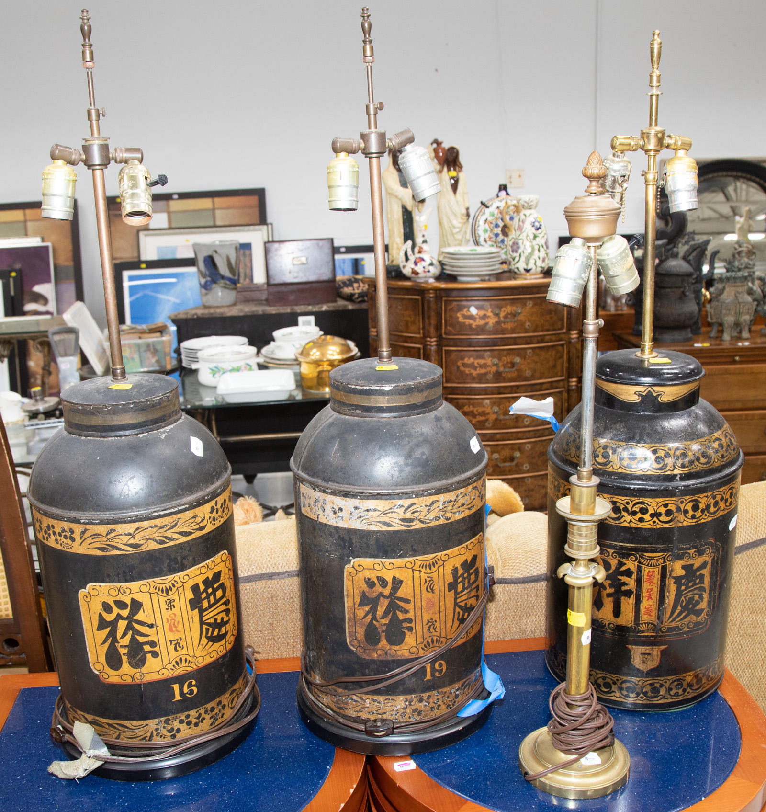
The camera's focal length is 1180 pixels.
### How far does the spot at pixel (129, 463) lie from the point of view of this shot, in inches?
50.2 inches.

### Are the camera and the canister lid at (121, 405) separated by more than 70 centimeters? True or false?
True.

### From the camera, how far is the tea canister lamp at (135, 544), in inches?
49.9 inches.

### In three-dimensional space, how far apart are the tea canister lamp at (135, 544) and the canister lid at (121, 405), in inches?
5.9 inches.

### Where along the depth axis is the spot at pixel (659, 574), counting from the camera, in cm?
135.7 centimeters.

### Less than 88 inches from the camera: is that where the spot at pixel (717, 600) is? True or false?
True.

